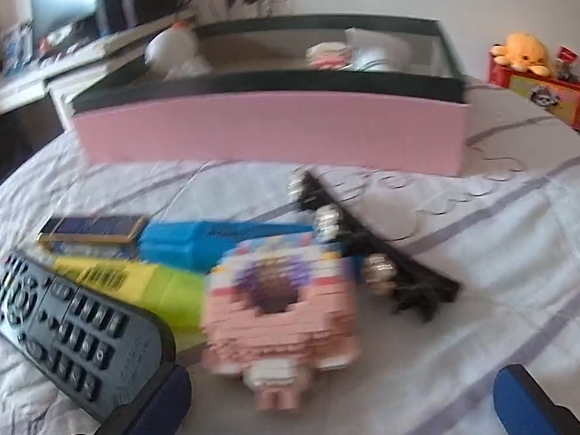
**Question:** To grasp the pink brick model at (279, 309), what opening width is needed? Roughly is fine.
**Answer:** 5 cm

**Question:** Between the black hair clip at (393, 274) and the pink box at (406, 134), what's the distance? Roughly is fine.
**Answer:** 10 cm

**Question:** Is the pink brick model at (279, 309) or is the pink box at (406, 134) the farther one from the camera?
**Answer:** the pink box

